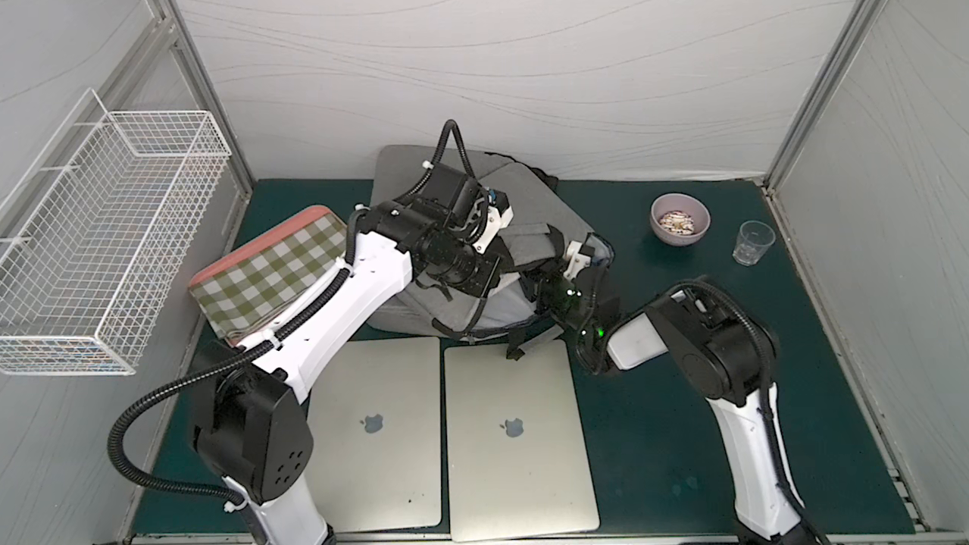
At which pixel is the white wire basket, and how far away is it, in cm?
(73, 270), 69.7 cm
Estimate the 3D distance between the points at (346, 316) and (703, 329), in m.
0.387
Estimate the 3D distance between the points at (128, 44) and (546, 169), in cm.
80.0
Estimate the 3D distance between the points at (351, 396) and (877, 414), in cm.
89.7
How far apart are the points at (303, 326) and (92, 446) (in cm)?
53.8
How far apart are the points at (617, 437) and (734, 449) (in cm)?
26.6
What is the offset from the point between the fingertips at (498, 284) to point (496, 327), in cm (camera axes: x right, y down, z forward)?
-0.1, 8.0, 8.7
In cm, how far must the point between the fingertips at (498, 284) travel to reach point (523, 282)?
13.1
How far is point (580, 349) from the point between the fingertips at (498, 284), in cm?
16.6
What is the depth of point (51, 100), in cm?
72.9
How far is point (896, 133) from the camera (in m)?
0.916
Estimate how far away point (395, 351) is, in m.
0.967
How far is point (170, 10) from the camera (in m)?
0.928
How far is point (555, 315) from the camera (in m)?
0.914
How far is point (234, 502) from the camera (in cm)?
51.5
